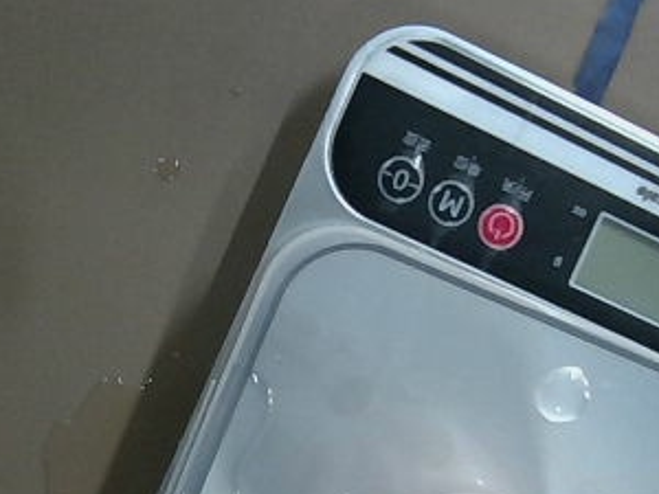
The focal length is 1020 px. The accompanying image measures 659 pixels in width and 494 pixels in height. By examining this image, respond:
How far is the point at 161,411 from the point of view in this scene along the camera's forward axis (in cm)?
27.3

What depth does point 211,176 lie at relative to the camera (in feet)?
0.899

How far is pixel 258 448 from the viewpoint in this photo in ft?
0.813

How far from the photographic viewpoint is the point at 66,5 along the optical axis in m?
0.268

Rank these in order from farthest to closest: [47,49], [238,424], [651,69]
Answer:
[651,69] > [47,49] > [238,424]

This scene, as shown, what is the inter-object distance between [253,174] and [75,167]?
4.6 cm

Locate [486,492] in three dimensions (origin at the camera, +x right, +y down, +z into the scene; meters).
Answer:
(0.040, 0.062, 0.253)

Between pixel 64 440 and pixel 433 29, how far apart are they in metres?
0.144

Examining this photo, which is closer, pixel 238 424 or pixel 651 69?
pixel 238 424

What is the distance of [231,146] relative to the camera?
274mm

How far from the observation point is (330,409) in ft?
0.818

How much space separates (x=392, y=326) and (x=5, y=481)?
4.39 inches

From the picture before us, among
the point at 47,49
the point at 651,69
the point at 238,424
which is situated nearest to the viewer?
the point at 238,424

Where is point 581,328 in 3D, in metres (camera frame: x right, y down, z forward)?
(0.063, 0.020, 0.254)

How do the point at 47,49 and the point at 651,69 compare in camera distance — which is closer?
the point at 47,49

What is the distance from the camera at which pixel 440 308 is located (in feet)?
0.817

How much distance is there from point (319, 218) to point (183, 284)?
0.043 metres

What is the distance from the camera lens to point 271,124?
0.904ft

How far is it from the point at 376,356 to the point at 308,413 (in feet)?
0.072

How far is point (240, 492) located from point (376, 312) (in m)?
0.055

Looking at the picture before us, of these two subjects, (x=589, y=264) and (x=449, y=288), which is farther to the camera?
(x=589, y=264)

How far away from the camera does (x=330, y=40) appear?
0.277 meters

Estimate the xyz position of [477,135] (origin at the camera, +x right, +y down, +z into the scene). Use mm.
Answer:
(38, -29, 264)
